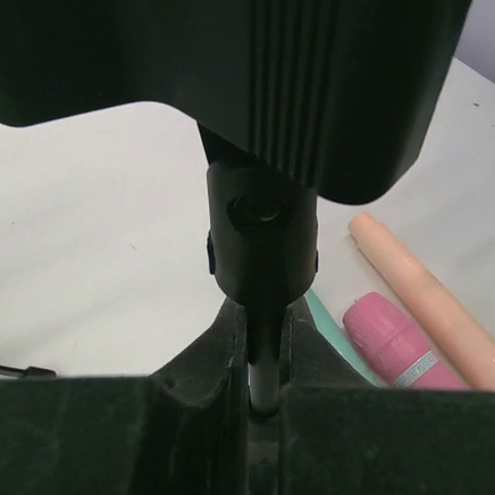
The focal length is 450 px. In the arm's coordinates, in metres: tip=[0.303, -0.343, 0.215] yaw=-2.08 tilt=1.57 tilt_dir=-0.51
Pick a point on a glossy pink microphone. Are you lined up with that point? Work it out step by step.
Glossy pink microphone: pixel (392, 343)
Where the gripper would land if lowered vertically: (255, 460)
Error right in the picture: about 0.091 m
Error up in the picture: about 0.068 m
Picture right, in the arm's axes = (cos(yaw), sin(yaw)) = (cos(-2.08), sin(-2.08)) = (-0.487, -0.873)
Picture up, in the arm's axes = (-sin(yaw), cos(yaw)) = (0.873, -0.487)
Move = error right * picture right + error up * picture up = 0.091 * (-0.487, -0.873) + 0.068 * (0.873, -0.487) = (0.015, -0.113) m
Target = tip + move = (0.303, -0.343) + (0.015, -0.113) = (0.318, -0.456) m
Distance to move = sqrt(0.015^2 + (-0.113)^2) = 0.114 m
Lined up (within 0.02 m)? 0.114 >= 0.02, so no
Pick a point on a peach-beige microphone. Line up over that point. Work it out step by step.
Peach-beige microphone: pixel (477, 355)
Where the gripper would land if lowered vertically: (255, 460)
Error right in the picture: about 0.155 m
Error up in the picture: about 0.063 m
Picture right, in the arm's axes = (cos(yaw), sin(yaw)) = (cos(-2.08), sin(-2.08)) = (-0.487, -0.873)
Picture up, in the arm's axes = (-sin(yaw), cos(yaw)) = (0.873, -0.487)
Move = error right * picture right + error up * picture up = 0.155 * (-0.487, -0.873) + 0.063 * (0.873, -0.487) = (-0.020, -0.166) m
Target = tip + move = (0.303, -0.343) + (-0.020, -0.166) = (0.283, -0.509) m
Distance to move = sqrt((-0.020)^2 + (-0.166)^2) = 0.167 m
Lined up to begin with (within 0.02 m)? 0.167 >= 0.02, so no
